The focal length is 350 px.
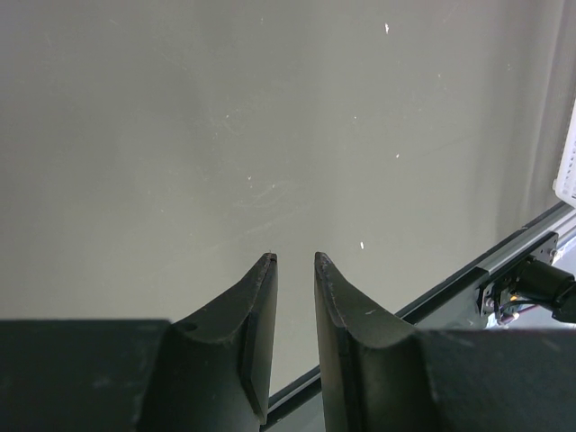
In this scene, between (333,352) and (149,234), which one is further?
(149,234)

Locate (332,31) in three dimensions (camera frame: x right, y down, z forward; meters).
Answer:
(0.028, -0.129, 0.244)

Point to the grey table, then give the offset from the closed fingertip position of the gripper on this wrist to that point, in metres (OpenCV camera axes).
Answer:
[225, 135], offset (-0.045, -0.072, 0.080)

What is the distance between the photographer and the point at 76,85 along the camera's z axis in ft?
0.587

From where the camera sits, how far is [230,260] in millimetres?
266

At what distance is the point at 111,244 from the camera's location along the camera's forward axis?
215mm

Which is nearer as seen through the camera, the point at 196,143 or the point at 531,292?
the point at 196,143

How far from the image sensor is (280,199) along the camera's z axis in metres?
0.270

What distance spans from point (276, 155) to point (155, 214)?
0.305 ft

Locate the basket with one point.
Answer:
(567, 171)

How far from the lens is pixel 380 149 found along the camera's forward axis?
308 mm

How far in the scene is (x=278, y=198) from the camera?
0.269 metres

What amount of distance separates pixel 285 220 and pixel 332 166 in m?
0.058

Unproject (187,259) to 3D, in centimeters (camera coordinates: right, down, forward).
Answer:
(-7.4, 3.0, 24.6)

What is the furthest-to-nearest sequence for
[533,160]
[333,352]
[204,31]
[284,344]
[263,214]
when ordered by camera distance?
1. [533,160]
2. [284,344]
3. [263,214]
4. [204,31]
5. [333,352]

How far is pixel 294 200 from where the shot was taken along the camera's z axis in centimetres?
27.7

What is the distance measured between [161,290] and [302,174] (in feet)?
0.437

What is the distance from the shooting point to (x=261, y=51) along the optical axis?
223 mm

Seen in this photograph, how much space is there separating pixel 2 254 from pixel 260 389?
0.184 m
